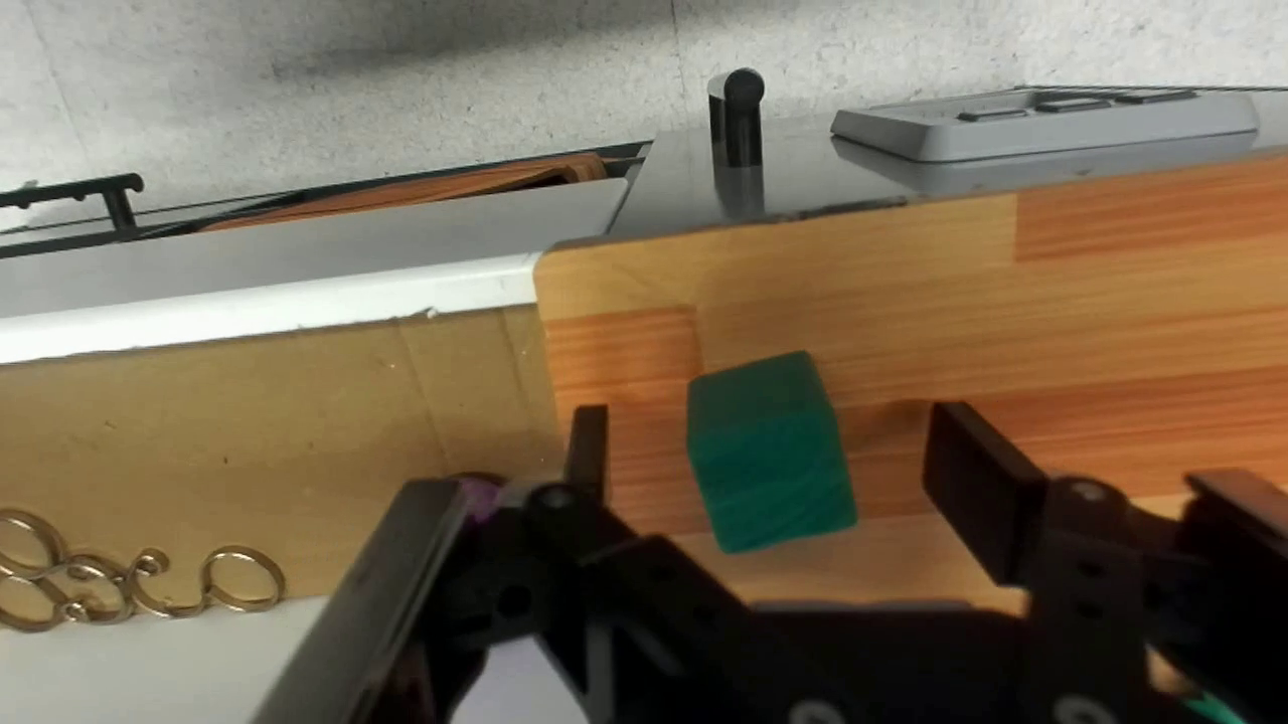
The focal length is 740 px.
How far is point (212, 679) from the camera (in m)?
0.30
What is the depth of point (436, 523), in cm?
11.0
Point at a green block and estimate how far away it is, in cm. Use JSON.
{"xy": [767, 456], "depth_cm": 14.9}
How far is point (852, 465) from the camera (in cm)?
18.1
